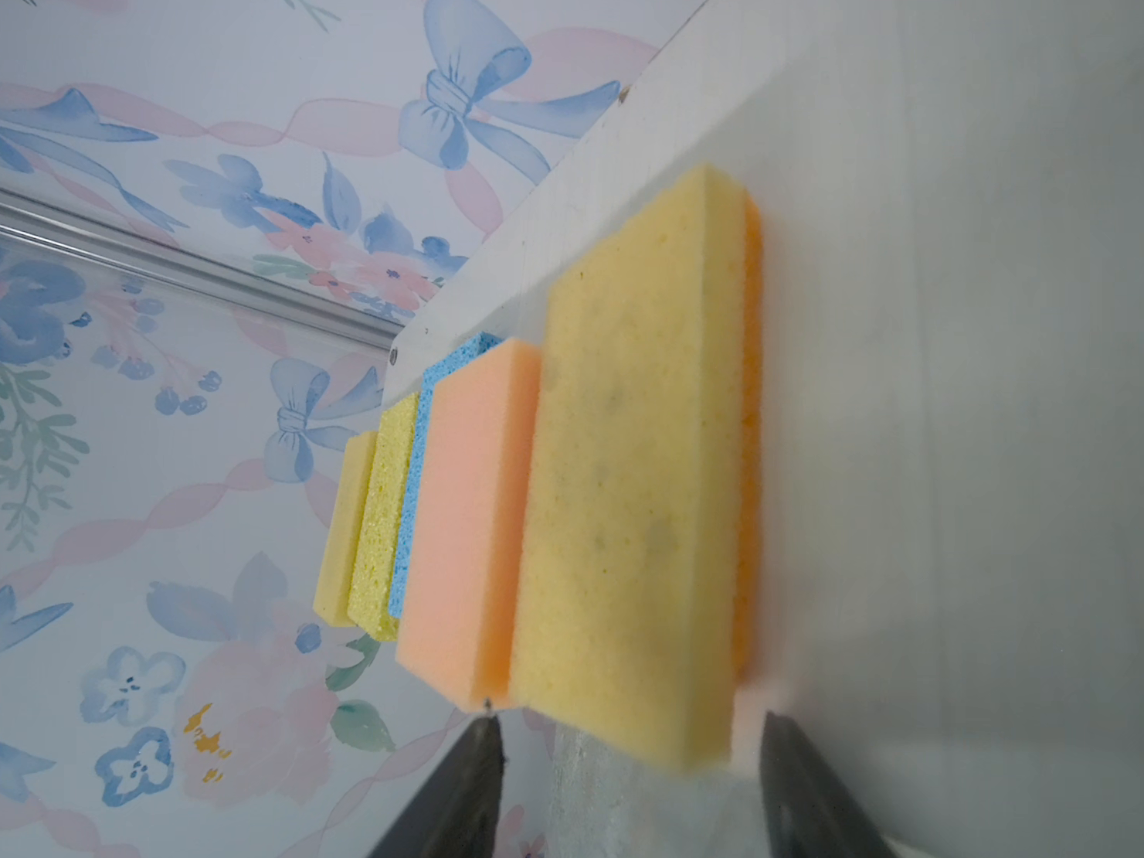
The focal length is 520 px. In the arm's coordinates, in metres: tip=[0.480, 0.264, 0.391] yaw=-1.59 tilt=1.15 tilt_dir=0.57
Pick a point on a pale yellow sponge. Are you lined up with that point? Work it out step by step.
Pale yellow sponge: pixel (620, 663)
Going straight down, the gripper lands at: (649, 744)
Error right in the picture ≈ -0.007 m
Error up in the picture ≈ 0.013 m
Picture right, in the arm's axes = (cos(yaw), sin(yaw)) = (cos(-1.59), sin(-1.59)) = (-0.019, -1.000)
Picture up, in the arm's axes = (-sin(yaw), cos(yaw)) = (1.000, -0.019)
Move = error right × picture right + error up × picture up = -0.007 × (-0.019, -1.000) + 0.013 × (1.000, -0.019) = (0.013, 0.007) m
Goal = tip + move = (0.480, 0.264) + (0.013, 0.007) = (0.493, 0.271) m
Length of the move = √(0.013² + 0.007²) = 0.015 m
Lined up (within 0.02 m)? 0.015 < 0.02, so yes
